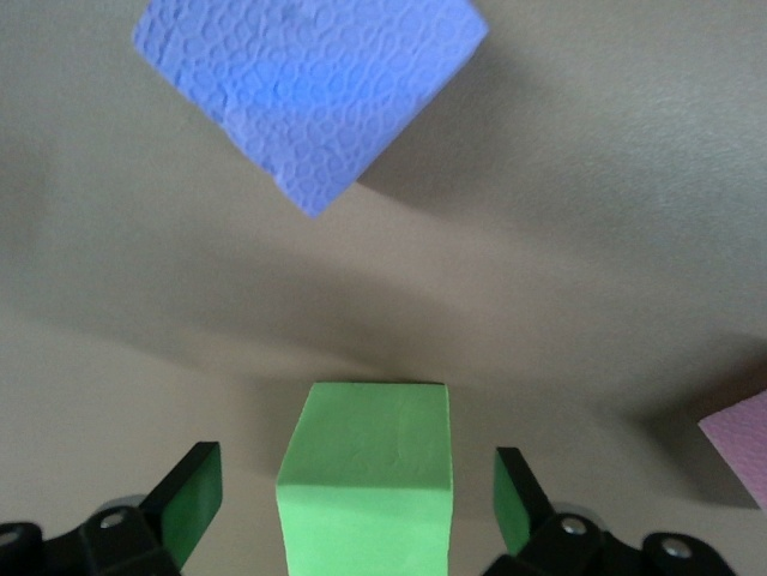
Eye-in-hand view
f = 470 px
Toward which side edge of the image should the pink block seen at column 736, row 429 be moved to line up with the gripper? left
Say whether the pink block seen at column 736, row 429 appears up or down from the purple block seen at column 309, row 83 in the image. down
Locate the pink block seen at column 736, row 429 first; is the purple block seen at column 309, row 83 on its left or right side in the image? left
